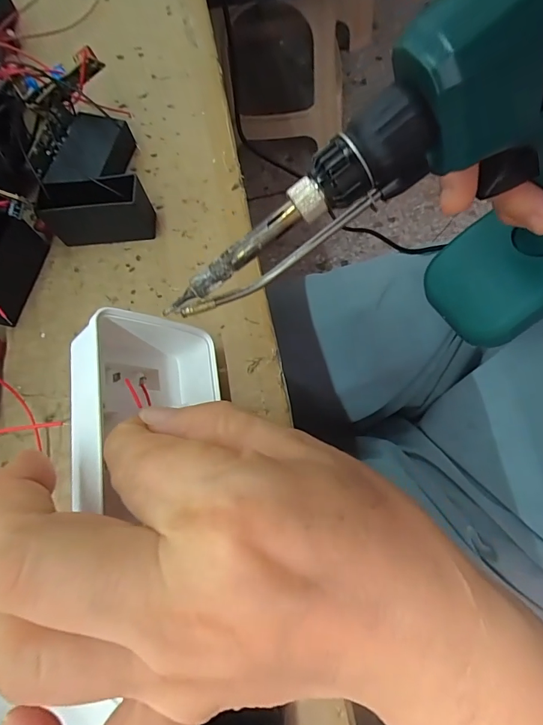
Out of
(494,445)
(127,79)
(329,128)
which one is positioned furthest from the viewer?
(329,128)

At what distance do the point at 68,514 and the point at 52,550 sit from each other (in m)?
0.011

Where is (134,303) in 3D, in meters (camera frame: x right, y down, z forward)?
(-0.069, -0.030, 0.206)

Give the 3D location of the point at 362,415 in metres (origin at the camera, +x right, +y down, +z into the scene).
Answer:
(0.096, 0.056, 0.432)

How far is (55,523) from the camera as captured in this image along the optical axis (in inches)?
3.70

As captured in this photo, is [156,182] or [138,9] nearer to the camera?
[156,182]

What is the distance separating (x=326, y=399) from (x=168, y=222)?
27.0 centimetres

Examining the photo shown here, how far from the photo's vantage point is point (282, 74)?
1.106m

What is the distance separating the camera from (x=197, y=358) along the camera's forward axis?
0.183 m

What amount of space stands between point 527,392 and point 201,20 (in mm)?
330

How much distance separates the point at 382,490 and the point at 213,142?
21.1 centimetres

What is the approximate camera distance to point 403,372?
372 millimetres

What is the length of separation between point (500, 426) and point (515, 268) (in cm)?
13.5

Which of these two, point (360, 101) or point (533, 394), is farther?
point (360, 101)

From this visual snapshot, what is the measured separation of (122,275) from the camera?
0.211 m

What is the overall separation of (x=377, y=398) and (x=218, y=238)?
247 millimetres

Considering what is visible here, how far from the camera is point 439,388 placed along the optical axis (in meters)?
0.380

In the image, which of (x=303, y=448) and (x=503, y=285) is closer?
(x=303, y=448)

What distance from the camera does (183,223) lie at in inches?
8.54

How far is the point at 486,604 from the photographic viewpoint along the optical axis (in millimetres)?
111

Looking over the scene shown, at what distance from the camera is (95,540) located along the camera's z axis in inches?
3.62

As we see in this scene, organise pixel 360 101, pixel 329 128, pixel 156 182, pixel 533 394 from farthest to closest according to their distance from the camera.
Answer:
1. pixel 360 101
2. pixel 329 128
3. pixel 533 394
4. pixel 156 182

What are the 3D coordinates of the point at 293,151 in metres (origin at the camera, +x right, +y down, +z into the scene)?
(0.062, -0.597, 1.154)
